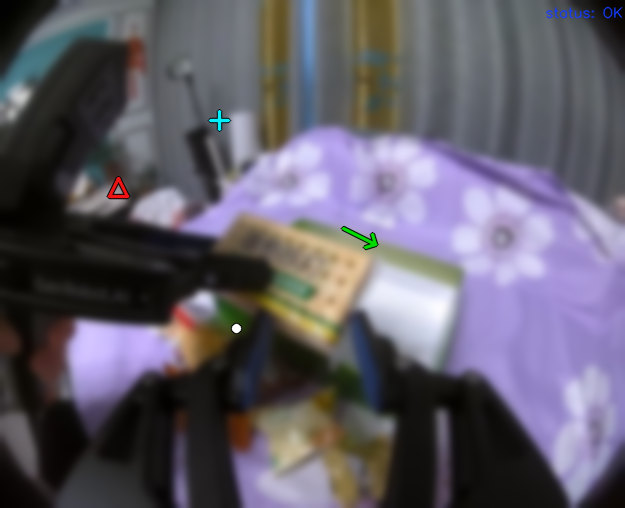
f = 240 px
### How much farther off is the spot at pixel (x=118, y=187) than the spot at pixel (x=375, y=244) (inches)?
The spot at pixel (x=118, y=187) is farther by 45.7 inches.

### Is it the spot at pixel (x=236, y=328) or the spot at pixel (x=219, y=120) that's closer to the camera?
The spot at pixel (x=236, y=328).

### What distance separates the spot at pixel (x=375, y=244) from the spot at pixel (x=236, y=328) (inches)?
About 8.8 inches apart.

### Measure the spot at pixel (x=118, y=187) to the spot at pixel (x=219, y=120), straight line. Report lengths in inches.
44.1 inches

